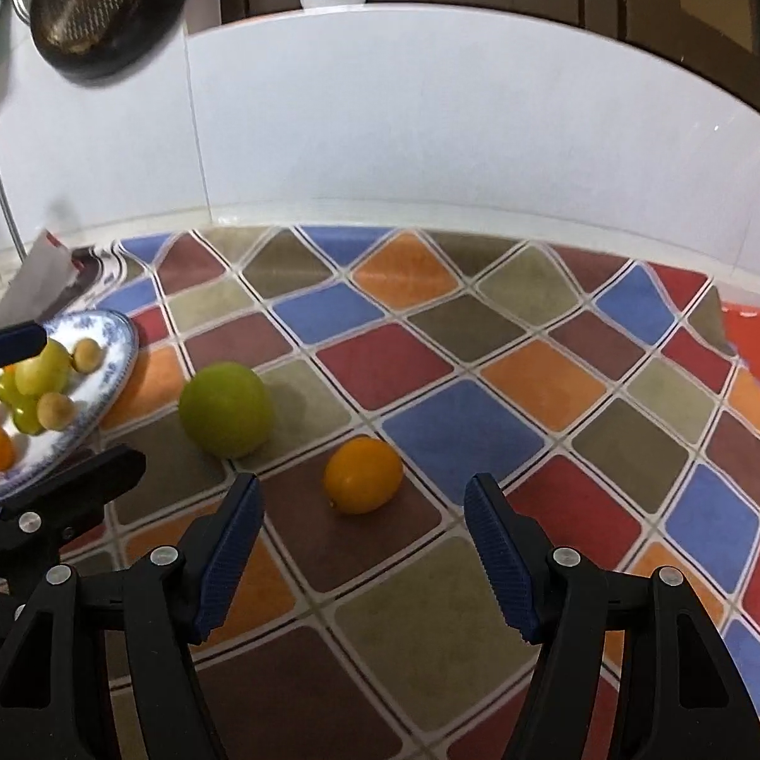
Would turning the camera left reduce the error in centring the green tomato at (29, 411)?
yes

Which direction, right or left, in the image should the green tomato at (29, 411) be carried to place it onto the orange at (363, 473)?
right

